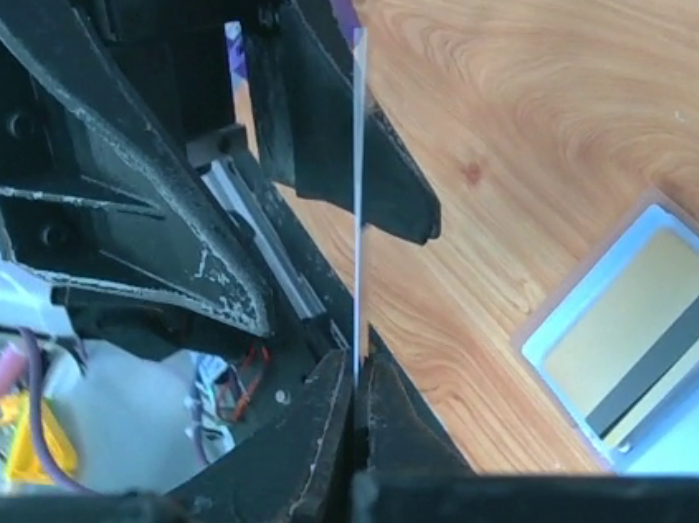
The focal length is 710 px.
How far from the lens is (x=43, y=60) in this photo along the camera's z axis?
15.5cm

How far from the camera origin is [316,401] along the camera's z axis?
0.114m

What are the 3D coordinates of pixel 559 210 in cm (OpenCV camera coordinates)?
(10.9, -2.6, 36.2)

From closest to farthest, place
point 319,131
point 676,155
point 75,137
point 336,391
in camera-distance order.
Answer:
point 336,391 → point 75,137 → point 319,131 → point 676,155

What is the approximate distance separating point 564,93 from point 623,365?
0.520 feet

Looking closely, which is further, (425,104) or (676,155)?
(425,104)

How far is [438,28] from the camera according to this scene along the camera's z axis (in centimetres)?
48.3

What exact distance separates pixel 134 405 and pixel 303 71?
0.561m

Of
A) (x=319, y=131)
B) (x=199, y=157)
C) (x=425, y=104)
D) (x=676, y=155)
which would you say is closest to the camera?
(x=319, y=131)

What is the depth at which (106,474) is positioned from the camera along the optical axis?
0.701 meters

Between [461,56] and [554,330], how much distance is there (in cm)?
20.6

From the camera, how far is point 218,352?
521 mm

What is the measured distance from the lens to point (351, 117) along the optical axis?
0.200 m

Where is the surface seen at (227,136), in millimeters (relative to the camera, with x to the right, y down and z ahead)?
(-41, -42, 245)

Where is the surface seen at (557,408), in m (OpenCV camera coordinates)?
(0.099, 0.070, 0.331)

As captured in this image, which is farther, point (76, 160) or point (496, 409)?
point (496, 409)

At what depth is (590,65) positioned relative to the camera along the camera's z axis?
373 millimetres

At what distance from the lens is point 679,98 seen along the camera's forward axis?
1.066 feet

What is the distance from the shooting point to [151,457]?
0.637m

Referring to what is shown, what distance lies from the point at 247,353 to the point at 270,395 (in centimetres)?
3.7

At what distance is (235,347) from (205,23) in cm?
33.8

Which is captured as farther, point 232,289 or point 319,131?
point 319,131

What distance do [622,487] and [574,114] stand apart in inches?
14.41
